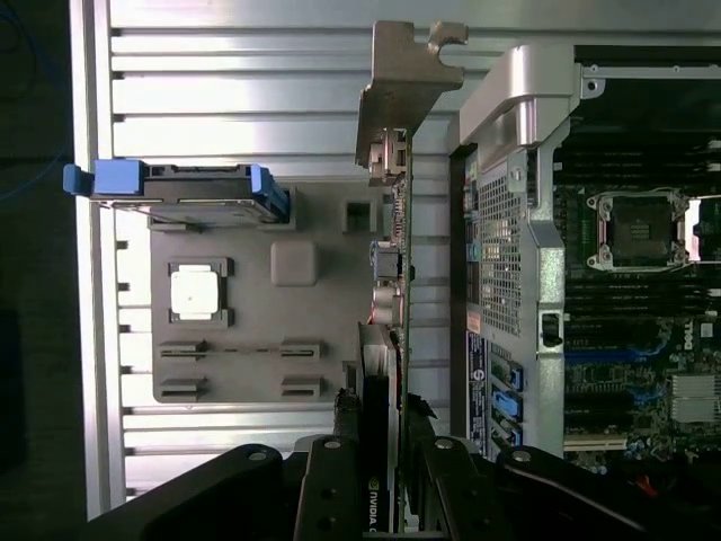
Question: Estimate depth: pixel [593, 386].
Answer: Around 16.4 inches.

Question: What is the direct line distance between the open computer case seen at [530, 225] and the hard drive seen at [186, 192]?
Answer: Around 8.3 inches.

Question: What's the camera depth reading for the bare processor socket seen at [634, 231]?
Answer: Around 16.2 inches.

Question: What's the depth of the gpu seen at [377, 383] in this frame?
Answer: Around 5.4 inches.

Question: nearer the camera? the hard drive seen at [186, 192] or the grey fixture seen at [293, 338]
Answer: The hard drive.

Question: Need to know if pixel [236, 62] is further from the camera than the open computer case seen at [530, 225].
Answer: Yes.

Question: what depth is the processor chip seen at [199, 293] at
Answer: Around 15.8 inches.

